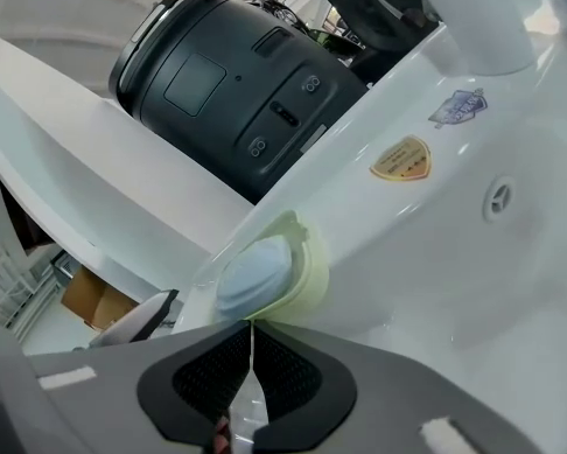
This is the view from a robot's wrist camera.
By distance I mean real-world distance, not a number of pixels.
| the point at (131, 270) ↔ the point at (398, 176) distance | 46.2 cm. |
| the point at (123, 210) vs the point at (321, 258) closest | The point at (321, 258). |
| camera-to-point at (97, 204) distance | 20.3 cm. |
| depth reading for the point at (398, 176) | 9.5 cm. |
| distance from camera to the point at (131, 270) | 29.5 cm. |
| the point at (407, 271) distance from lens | 9.0 cm. |
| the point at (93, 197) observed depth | 19.5 cm. |
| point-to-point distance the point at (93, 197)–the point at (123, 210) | 6.8 cm. |
